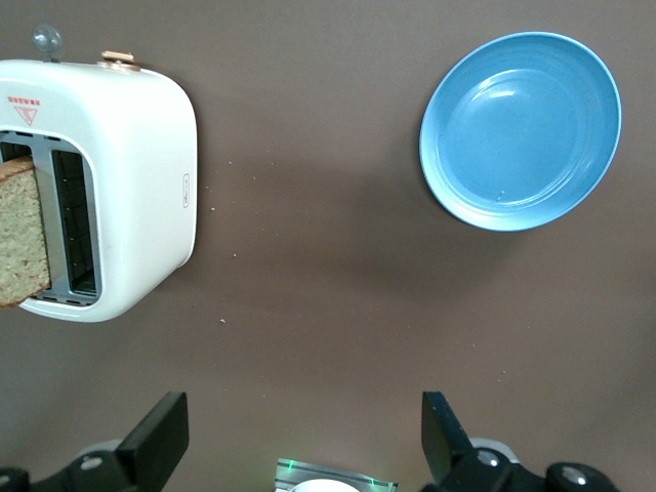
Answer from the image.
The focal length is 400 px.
<question>Were the white toaster dragged directly toward the gripper, would it drift left or right in this view?</question>
<answer>right</answer>
<question>Would a small leftward step of the gripper, as seen by the wrist camera, shrink its side-to-side gap to the white toaster?</question>
<answer>yes</answer>
<question>Which image direction, left or right, takes a centred tool toward the blue plate at (523, 123)?</question>
<answer>right</answer>
